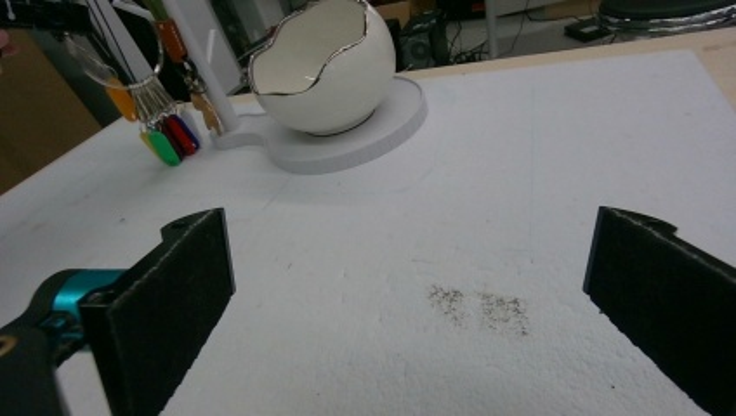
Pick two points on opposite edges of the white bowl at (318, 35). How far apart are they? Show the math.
True size ≈ 12.4 cm
Edges: (259, 102), (389, 37)
Apparent size = √((389 - 259)² + (102 - 37)²) = 145 px
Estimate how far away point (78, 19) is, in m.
0.339
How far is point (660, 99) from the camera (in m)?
0.283
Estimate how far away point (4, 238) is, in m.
0.413
